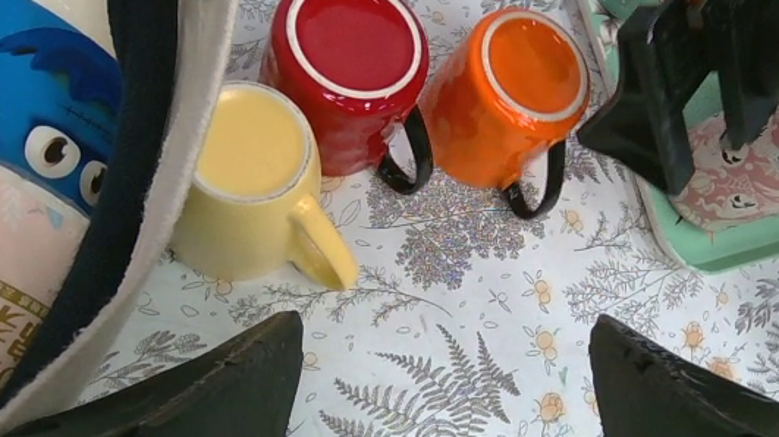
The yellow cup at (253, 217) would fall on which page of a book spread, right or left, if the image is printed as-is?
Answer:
left
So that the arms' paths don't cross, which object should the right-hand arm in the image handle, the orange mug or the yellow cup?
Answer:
the orange mug
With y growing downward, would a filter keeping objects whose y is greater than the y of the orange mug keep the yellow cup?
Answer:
yes
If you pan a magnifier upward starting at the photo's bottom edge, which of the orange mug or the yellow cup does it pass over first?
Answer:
the yellow cup
